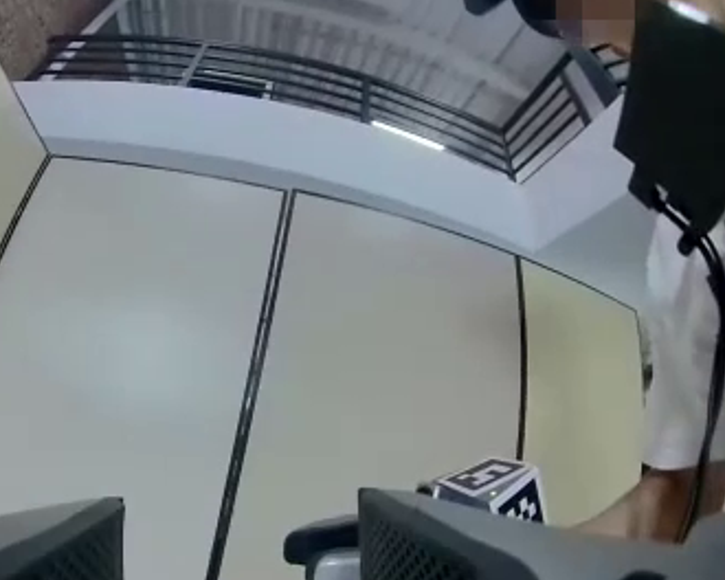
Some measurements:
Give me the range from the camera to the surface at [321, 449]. 80 centimetres.
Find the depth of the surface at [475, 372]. 106 centimetres.
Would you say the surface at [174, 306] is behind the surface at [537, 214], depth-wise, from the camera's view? No.
